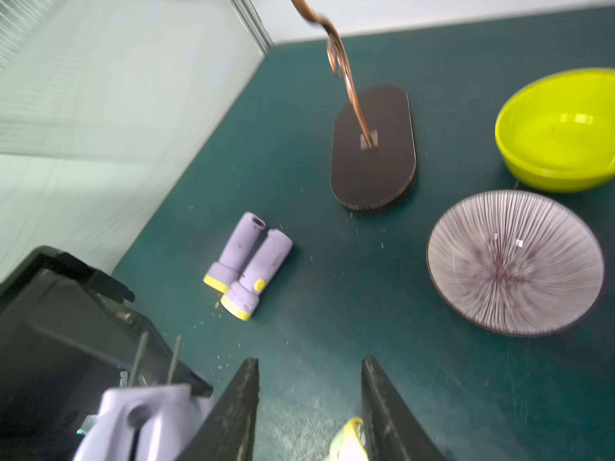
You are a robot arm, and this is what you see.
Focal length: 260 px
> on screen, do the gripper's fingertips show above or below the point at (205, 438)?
In the frame, the gripper's fingertips are above the point at (205, 438).
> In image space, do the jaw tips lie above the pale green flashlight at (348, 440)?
Yes.
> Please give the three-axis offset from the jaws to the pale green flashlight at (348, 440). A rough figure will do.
You'd move 4 centimeters right, 16 centimeters down and 6 centimeters forward.
